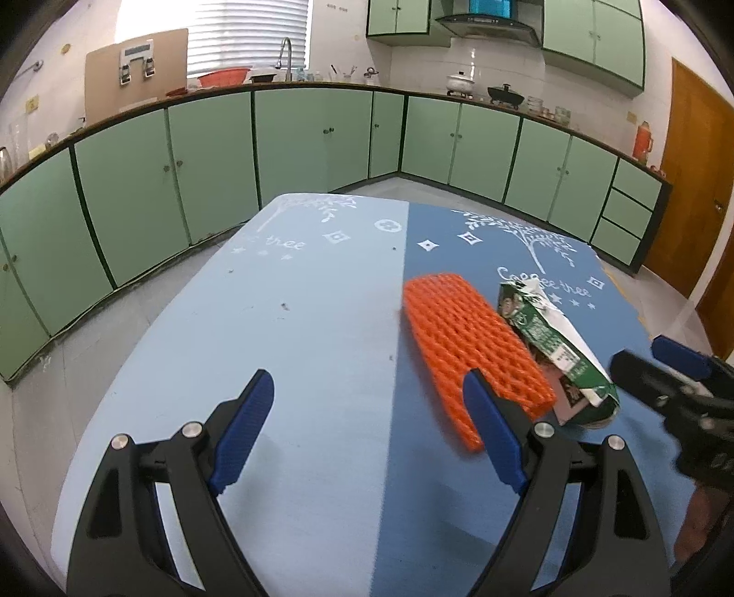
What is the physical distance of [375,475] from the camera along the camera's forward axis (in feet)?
0.42

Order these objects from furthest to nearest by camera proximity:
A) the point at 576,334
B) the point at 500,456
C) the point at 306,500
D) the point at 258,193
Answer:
1. the point at 258,193
2. the point at 576,334
3. the point at 306,500
4. the point at 500,456

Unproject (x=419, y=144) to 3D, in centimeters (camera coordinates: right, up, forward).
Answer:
(40.5, 125.5, 199.4)

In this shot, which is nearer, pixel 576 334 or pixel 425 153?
pixel 576 334

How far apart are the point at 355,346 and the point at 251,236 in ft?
0.67

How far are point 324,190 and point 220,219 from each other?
0.70 metres

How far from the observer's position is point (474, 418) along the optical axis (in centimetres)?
10.0

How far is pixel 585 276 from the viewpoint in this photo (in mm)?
293

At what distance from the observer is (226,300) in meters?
0.23

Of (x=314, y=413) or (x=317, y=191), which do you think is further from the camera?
(x=317, y=191)

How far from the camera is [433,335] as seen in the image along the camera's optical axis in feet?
0.58

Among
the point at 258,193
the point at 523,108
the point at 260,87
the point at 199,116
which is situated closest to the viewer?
the point at 199,116

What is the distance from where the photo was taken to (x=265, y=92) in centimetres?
101.4

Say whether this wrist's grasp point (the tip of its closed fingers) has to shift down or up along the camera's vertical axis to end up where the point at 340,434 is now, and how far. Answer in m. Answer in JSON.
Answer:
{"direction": "down", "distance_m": 0.040}

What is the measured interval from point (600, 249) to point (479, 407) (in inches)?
84.29

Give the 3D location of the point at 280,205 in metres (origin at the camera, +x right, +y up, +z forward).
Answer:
(-0.129, 0.138, 0.379)

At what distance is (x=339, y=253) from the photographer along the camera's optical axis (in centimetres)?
28.8

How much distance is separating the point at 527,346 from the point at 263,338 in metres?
0.19

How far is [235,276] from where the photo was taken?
0.824 feet

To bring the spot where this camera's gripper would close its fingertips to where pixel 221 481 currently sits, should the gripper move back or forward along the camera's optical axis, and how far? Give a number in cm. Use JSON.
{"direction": "back", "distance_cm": 7.2}

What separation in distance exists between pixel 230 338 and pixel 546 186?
2058mm

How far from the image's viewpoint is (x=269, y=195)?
4.499 feet

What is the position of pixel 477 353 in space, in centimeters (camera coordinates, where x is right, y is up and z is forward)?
(6.5, -3.2, 16.0)

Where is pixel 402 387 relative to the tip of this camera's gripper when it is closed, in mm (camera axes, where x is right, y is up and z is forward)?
(21, -20, 42)

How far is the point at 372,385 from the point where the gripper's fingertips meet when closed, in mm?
46

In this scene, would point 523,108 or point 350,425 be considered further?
point 523,108

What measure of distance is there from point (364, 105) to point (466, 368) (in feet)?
6.32
